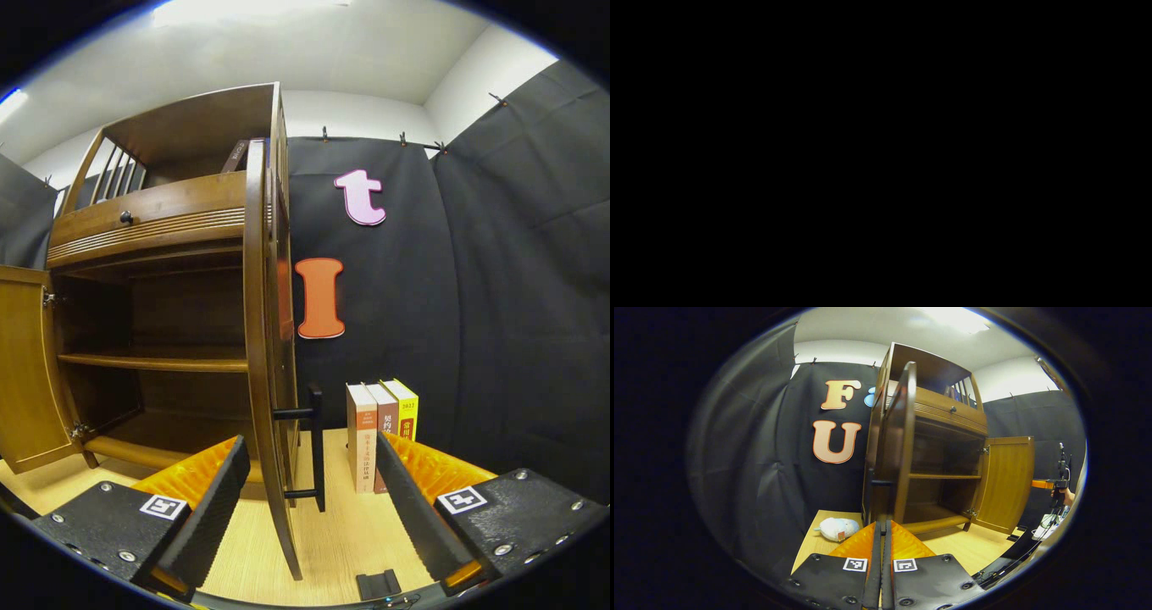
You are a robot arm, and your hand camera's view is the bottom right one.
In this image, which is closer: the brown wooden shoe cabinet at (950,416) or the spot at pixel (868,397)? the brown wooden shoe cabinet at (950,416)
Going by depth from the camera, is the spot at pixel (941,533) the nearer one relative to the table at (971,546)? no
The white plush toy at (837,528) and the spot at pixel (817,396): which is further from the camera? the spot at pixel (817,396)
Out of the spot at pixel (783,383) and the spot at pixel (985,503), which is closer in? the spot at pixel (985,503)
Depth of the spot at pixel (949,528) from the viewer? ~0.650 meters
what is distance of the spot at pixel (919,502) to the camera ~0.927 meters
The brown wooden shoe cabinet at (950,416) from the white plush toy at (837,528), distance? ~0.728 meters
